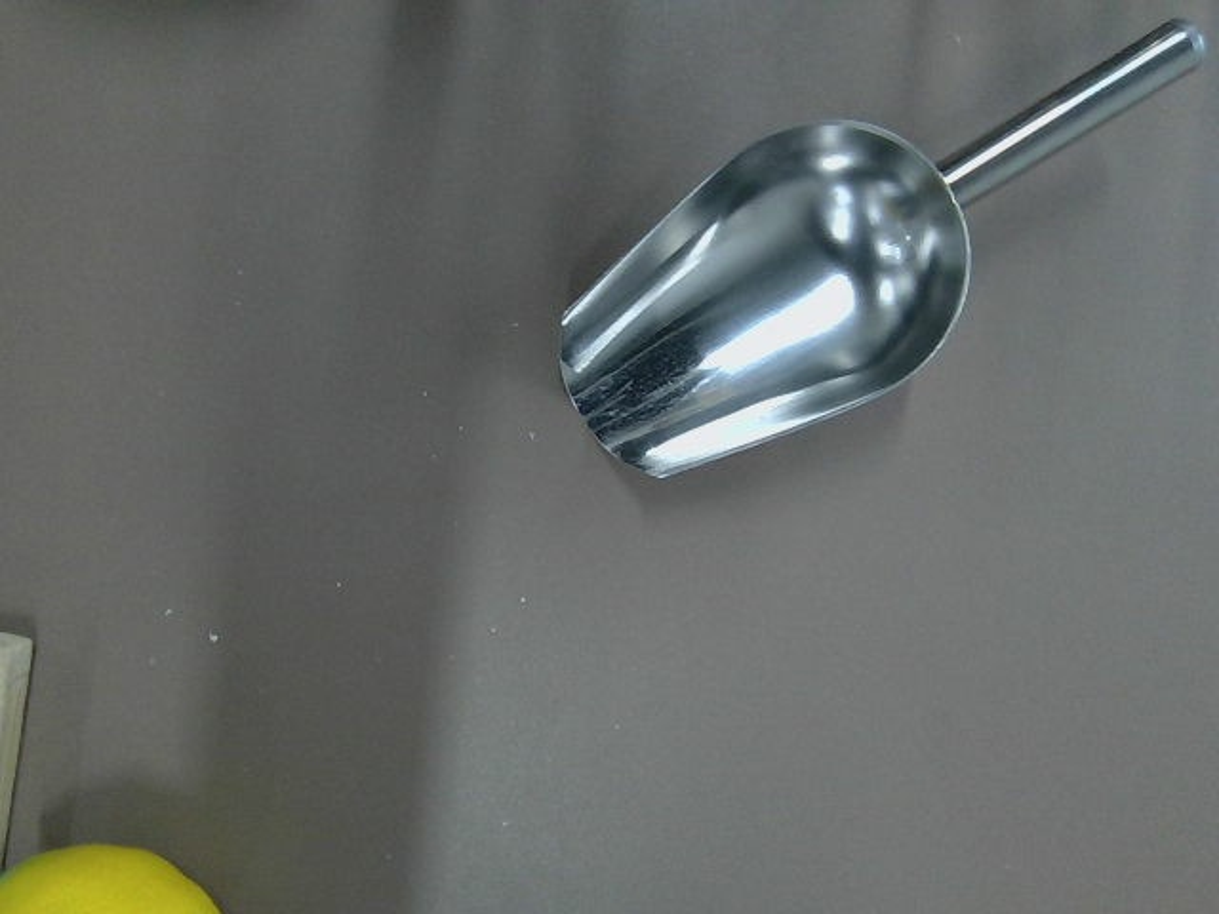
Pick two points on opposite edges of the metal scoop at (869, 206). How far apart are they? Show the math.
Physical span ≈ 8.2 cm
Edge pixels: (800, 128), (961, 309)
Apparent span = √((961 − 800)² + (309 − 128)²) = 242 px
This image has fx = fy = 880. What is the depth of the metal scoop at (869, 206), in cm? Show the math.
Distance = focal length × physical span ÷ apparent span = 880 × 8.2 ÷ 242 = 29.8 cm
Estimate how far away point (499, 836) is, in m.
0.34
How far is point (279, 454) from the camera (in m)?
0.34
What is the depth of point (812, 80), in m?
0.34
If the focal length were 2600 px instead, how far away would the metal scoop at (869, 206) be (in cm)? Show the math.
Distance = focal length × physical span ÷ apparent span = 2600 × 8.2 ÷ 242 = 88.1 cm
